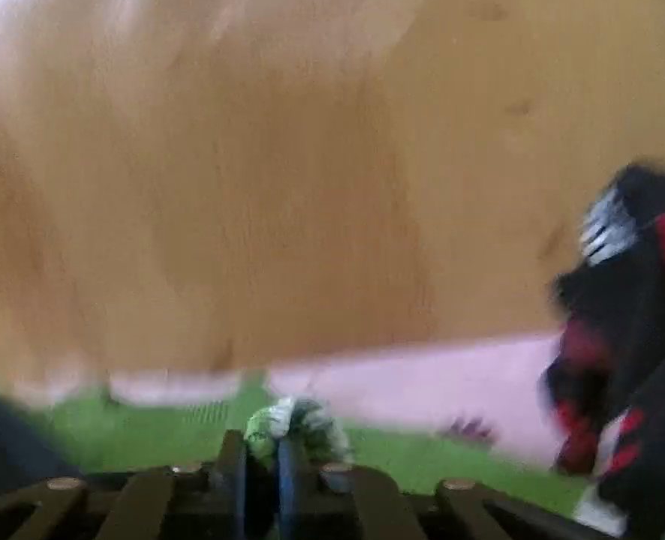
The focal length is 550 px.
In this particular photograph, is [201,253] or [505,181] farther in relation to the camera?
[201,253]

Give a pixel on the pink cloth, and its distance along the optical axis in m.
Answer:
[422,385], 0.357 m

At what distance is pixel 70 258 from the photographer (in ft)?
1.383

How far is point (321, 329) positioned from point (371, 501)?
0.316 metres

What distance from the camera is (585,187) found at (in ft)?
1.048

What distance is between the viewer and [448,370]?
1.198 ft

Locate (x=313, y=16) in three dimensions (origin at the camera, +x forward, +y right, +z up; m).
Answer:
(0.315, -0.008, 0.155)

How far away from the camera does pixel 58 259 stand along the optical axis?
0.426 m

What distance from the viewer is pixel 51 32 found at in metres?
0.342

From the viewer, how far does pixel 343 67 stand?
32.4cm

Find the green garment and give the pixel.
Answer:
[151,430]

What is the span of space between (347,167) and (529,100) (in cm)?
12.3

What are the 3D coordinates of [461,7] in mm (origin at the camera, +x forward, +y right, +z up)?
(297, 80, 155)

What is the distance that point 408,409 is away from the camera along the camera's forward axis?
0.333m

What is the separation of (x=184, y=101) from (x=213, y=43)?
45 mm

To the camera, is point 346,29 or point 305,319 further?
point 305,319

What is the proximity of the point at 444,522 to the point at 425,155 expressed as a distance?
28.2 cm

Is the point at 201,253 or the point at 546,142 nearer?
the point at 546,142

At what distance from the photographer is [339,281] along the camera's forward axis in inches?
14.98
